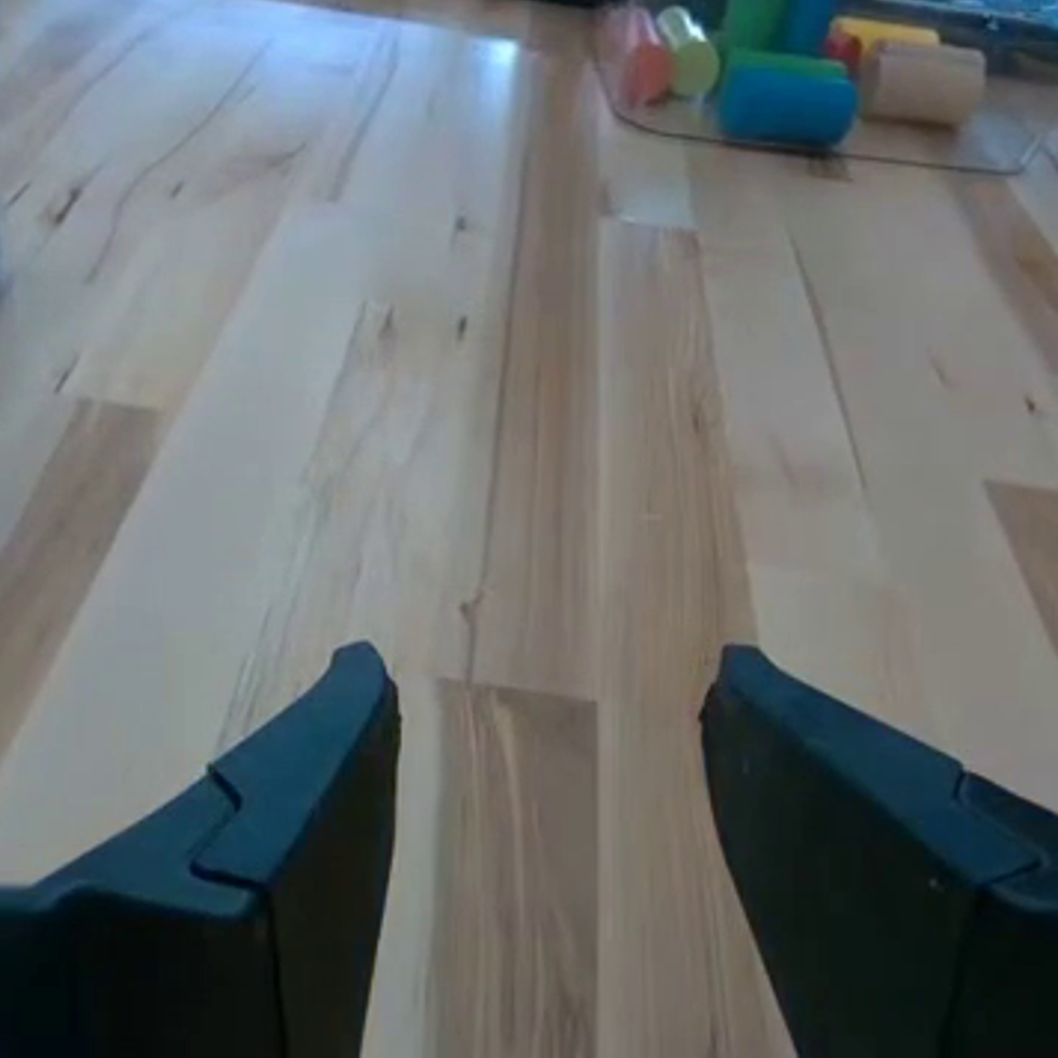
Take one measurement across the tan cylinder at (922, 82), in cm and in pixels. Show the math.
Actual size ≈ 3.7 cm
Edges: (918, 120), (926, 46)
Apparent size = √((926 − 918)² + (120 − 46)²) = 74 px
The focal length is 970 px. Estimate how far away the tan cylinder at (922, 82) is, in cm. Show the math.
Distance from the camera = focal length × actual size / apparent size = 970 × 3.7 / 74 = 48.5 cm
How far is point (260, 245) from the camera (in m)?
0.354
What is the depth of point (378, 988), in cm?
18.4
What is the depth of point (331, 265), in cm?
35.0
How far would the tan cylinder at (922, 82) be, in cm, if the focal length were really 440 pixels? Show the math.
Distance from the camera = focal length × actual size / apparent size = 440 × 3.7 / 74 = 22.0 cm
